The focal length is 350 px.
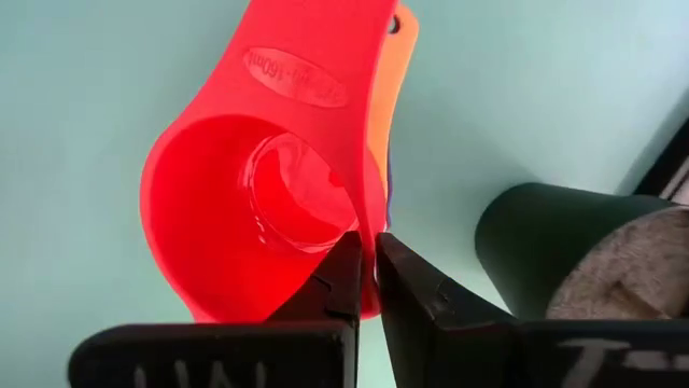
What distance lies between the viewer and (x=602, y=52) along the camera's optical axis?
0.783ft

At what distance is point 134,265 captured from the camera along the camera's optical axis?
0.739 ft

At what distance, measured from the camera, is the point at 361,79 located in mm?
105

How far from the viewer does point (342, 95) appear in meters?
0.104

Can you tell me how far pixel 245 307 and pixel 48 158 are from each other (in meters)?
0.162

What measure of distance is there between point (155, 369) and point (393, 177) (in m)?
0.213

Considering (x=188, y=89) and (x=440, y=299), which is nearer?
(x=440, y=299)

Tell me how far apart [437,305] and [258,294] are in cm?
8.2

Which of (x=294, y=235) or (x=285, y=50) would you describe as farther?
(x=294, y=235)

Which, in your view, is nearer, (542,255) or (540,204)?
(542,255)

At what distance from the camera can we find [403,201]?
247mm

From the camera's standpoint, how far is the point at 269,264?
0.457ft

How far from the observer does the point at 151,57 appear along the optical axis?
189 millimetres

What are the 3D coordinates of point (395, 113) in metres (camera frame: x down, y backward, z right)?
(-0.051, -0.226, 0.035)

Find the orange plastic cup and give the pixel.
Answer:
[397, 43]

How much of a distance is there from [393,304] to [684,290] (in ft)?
0.749

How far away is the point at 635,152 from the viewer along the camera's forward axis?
0.272 metres

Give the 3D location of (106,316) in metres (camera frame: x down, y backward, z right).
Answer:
(0.083, -0.233, -0.157)
